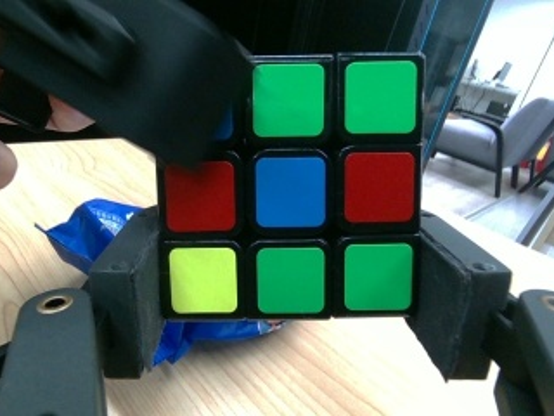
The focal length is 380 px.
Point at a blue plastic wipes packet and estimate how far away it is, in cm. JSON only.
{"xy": [82, 236], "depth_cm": 21.4}
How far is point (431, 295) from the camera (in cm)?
8.0
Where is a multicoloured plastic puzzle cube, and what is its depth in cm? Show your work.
Location: (289, 215)
Edge pixels: (290, 56), (293, 318)
Size in the image = sqrt((293 - 290)^2 + (318 - 56)^2) = 262 px
Physical size ≈ 5.6 cm
Depth = focal length * physical size / size in the image = 380 * 5.6 / 262 = 8.1 cm
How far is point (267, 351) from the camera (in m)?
0.215
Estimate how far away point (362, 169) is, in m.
0.081
